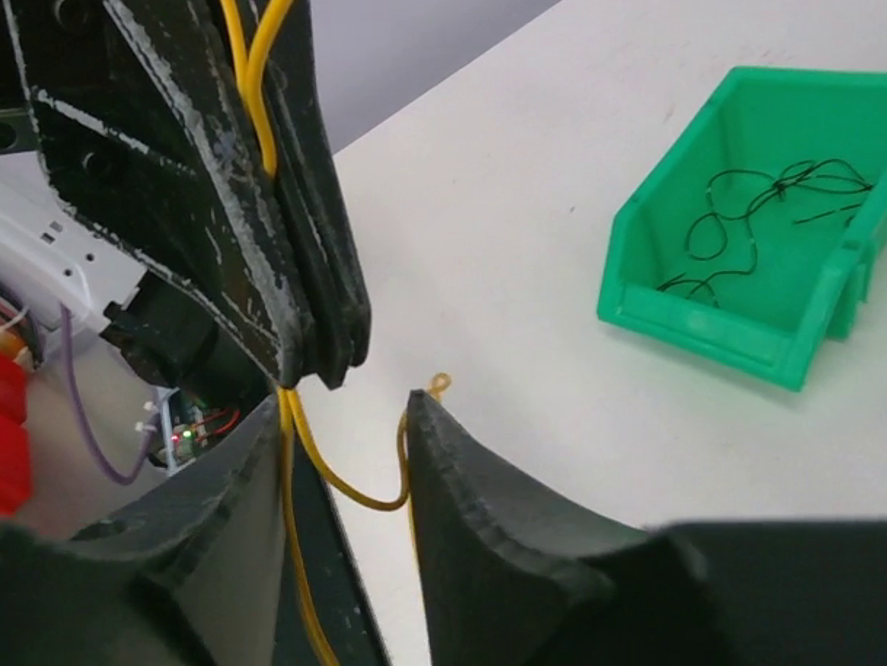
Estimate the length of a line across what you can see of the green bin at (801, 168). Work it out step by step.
Real size ≈ 18.6 cm
Opposite edges: (685, 347), (864, 73)
Size in the image = √((864 - 685)² + (347 - 73)²) = 327 px
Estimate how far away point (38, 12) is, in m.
0.119
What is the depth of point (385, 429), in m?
0.468
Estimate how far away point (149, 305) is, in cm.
48.3
